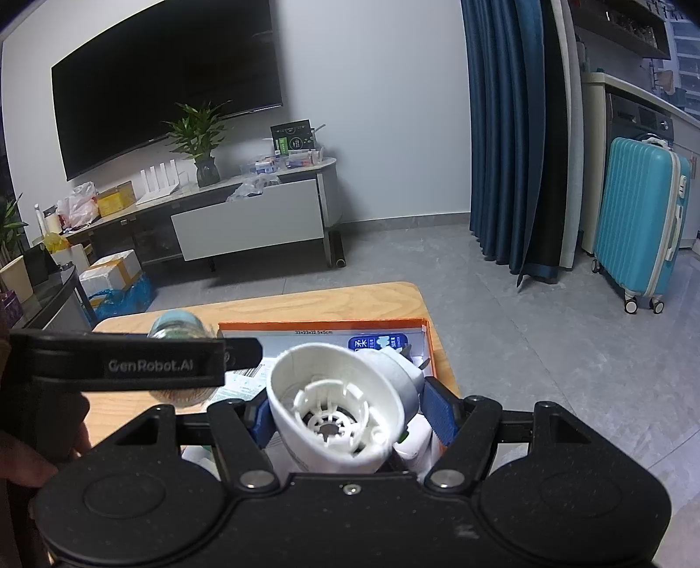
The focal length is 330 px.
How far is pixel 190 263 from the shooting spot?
1.63 m

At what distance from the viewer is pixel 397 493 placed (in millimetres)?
53

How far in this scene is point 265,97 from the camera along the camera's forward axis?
4.000ft

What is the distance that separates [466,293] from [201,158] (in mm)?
1227

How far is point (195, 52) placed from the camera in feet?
3.41

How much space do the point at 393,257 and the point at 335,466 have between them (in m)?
1.36

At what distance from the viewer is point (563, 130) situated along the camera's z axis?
0.81 metres

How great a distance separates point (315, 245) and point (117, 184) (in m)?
1.21

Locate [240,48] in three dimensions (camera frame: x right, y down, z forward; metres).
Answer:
(-0.506, -1.178, 1.069)

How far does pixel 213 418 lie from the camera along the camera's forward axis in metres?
0.08

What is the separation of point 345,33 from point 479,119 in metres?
0.74

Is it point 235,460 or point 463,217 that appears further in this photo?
point 463,217

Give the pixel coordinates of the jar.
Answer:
(175, 326)

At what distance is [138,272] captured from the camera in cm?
126.1

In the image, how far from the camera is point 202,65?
108.5 cm

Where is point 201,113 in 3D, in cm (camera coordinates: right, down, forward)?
(-63.9, -82.2, 109.8)

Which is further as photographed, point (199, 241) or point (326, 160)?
point (326, 160)

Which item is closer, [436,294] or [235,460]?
[235,460]

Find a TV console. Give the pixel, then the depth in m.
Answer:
(245,219), 1.145 m
